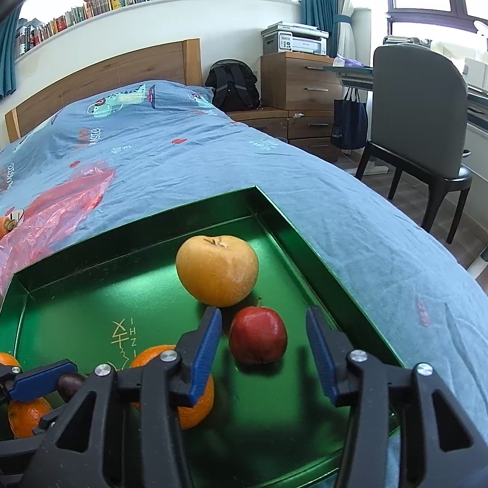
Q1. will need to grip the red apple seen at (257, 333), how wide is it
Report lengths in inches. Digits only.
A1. 1.2

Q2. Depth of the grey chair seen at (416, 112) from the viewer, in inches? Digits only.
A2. 21.9

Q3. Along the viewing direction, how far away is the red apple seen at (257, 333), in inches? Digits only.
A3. 4.4

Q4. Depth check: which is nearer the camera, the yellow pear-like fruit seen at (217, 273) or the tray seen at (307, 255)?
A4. yellow pear-like fruit

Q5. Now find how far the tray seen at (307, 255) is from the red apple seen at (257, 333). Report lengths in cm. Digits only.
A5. 6.8

